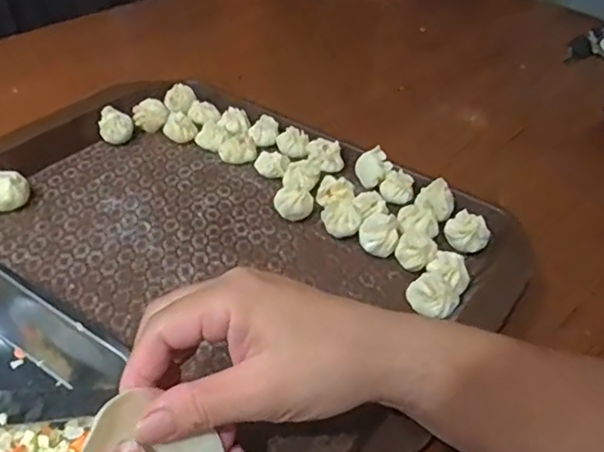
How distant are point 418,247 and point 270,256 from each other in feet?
0.359

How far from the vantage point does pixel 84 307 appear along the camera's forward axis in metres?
0.405

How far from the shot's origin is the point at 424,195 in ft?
1.584

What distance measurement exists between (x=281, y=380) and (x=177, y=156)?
341 mm

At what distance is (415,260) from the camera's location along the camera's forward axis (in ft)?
1.432

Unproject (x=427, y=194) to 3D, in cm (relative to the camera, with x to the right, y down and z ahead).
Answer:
(10.1, -2.6, 48.2)

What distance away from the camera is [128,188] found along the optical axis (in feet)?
1.659

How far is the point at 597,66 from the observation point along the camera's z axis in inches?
30.67

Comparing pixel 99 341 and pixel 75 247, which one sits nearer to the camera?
pixel 99 341

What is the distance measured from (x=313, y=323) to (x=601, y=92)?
0.705 metres

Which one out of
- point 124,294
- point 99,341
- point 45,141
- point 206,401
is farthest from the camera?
point 45,141

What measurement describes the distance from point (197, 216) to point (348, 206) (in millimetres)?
122

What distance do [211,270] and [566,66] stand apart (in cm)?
60.5

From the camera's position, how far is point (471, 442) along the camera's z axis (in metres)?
0.296

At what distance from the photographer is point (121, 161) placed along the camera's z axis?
53.7 cm

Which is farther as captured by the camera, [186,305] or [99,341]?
[99,341]

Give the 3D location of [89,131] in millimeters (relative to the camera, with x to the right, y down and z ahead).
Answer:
(-195, -87, 550)

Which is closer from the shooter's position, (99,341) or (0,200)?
(99,341)

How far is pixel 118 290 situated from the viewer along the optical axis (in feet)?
1.371

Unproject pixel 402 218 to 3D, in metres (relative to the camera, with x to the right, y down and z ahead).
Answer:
(0.079, -0.006, 0.468)

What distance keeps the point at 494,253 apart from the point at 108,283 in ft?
0.939

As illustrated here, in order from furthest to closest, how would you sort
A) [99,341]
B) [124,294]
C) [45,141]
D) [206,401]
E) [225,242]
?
1. [45,141]
2. [225,242]
3. [124,294]
4. [99,341]
5. [206,401]

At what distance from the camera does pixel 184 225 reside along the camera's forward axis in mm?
471
